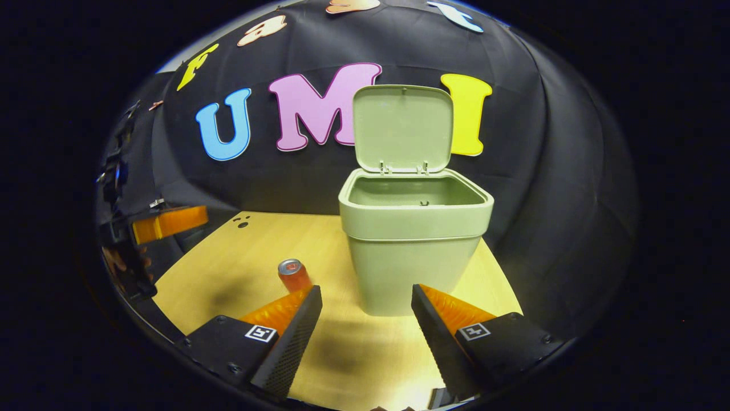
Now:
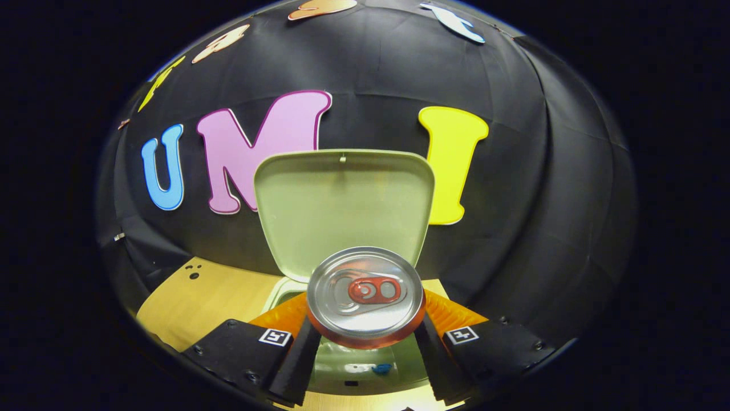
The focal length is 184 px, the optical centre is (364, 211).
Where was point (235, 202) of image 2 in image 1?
[304, 139]
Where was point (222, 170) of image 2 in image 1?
[294, 116]
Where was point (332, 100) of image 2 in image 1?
[382, 69]
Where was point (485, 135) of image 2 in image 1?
[489, 92]
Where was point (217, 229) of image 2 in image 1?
[277, 170]
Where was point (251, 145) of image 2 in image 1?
[321, 96]
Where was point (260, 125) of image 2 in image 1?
[329, 84]
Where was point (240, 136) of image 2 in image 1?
[312, 90]
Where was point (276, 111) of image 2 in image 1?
[341, 75]
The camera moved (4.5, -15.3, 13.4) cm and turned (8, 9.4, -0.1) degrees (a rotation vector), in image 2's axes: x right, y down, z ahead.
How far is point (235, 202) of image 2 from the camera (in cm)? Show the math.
In image 1: (304, 139)
Lens distortion: too large to triangulate
Depth by eye ≈ 37.4 cm
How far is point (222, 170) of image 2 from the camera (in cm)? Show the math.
In image 1: (294, 116)
Lens distortion: too large to triangulate
Depth by eye ≈ 32.7 cm
